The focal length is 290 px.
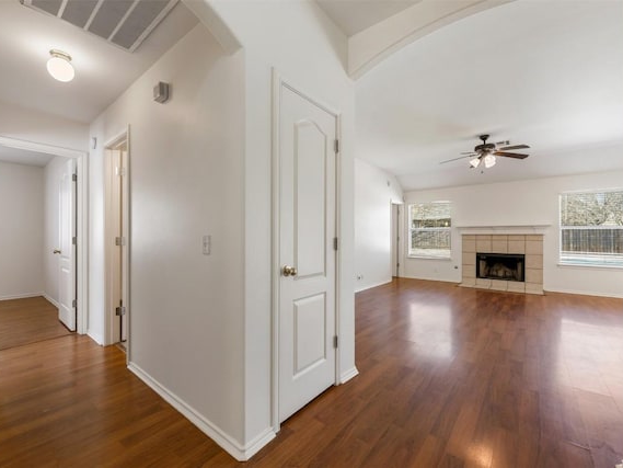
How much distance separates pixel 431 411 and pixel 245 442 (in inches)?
49.3

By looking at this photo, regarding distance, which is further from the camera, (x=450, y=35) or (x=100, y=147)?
(x=100, y=147)

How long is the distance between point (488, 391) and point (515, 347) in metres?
1.21

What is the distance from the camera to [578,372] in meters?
2.65

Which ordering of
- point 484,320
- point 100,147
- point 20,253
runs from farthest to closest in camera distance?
point 20,253, point 484,320, point 100,147

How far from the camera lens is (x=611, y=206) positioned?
5986 millimetres

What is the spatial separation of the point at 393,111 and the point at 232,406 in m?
3.80

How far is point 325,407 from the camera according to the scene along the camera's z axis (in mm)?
2021

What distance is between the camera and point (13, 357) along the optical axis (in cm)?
271

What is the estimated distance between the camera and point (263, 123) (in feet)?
5.45

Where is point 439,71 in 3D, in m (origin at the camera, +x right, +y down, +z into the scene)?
(1.28, -1.62, 2.99)

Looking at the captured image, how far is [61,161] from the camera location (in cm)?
451

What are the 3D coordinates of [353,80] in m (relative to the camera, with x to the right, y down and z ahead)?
(0.34, -1.27, 2.44)

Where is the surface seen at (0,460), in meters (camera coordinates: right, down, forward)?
(-1.67, 1.22, 1.50)

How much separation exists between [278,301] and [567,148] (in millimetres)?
6843

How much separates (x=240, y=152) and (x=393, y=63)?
2079mm

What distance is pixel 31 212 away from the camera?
531 cm

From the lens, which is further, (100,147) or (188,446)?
(100,147)

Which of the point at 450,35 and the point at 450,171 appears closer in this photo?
the point at 450,35

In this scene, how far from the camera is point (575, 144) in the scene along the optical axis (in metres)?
5.56

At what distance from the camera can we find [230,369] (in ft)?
5.37

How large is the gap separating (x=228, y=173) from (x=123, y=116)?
1.88 metres

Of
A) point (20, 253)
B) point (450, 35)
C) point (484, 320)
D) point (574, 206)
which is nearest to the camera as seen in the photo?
point (450, 35)
